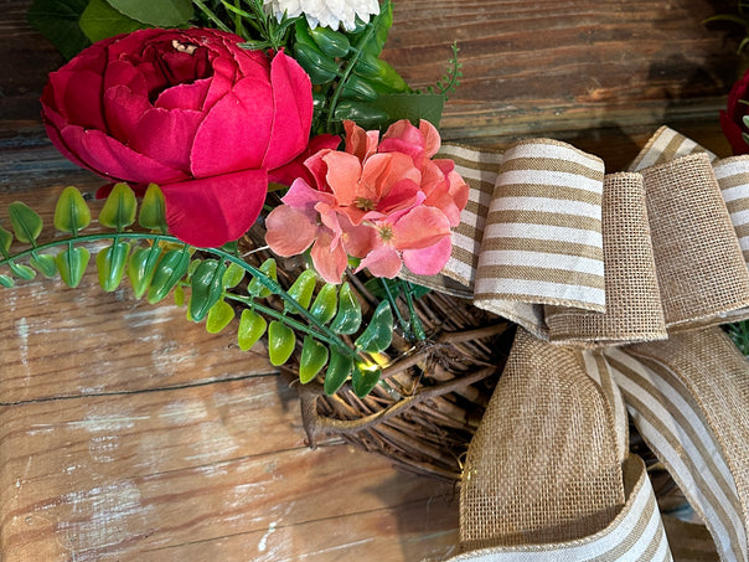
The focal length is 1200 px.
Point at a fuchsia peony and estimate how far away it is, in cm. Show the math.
Position in the image: (184, 123)
Edges: (45, 88), (305, 153)
Size in the image = √((305 − 45)² + (153 − 88)²) = 268 px
Physical size ≈ 9.5 cm
Depth = focal length × physical size / size in the image = 1200 × 9.5 / 268 = 42.5 cm
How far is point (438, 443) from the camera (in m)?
0.564
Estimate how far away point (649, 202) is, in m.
0.555
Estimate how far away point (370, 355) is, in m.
0.512
